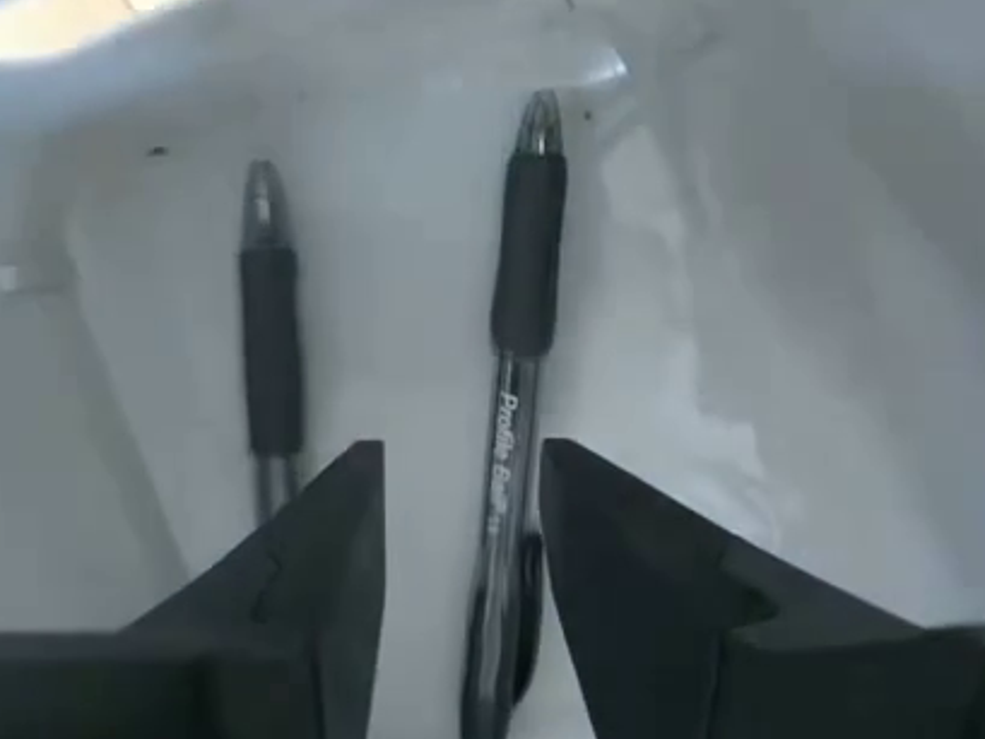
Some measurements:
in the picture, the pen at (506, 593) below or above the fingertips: Below.
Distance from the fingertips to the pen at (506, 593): 5.7 centimeters.
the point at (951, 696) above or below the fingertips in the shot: Below.
